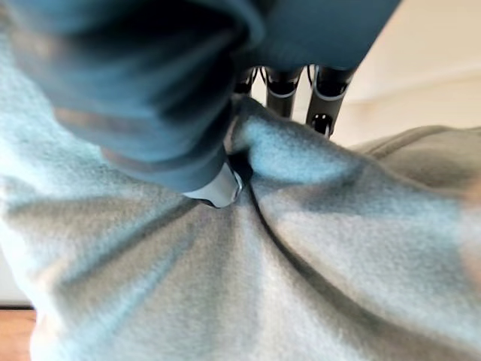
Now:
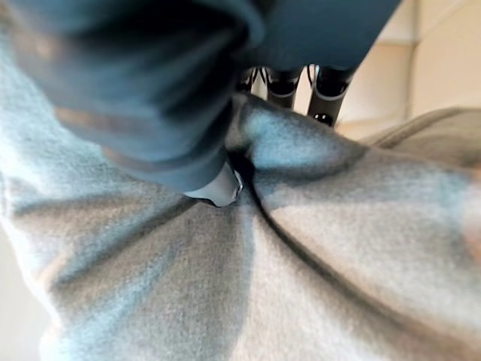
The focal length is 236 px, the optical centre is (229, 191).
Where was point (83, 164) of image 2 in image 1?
moved
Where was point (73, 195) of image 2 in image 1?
moved
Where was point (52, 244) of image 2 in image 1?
moved
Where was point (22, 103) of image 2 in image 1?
moved
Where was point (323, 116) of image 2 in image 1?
on the gripper
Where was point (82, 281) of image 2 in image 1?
moved
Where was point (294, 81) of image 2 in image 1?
on the gripper
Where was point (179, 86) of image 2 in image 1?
on the gripper
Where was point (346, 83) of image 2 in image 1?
on the gripper
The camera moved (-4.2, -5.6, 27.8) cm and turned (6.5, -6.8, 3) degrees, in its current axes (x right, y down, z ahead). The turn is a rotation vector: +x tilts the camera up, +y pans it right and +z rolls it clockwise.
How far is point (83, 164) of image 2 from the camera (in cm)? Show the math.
Same point in image 1: it moved, so can't triangulate
Depth ≈ 8.2 cm
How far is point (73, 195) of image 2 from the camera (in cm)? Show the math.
Same point in image 1: it moved, so can't triangulate
Depth ≈ 8.5 cm
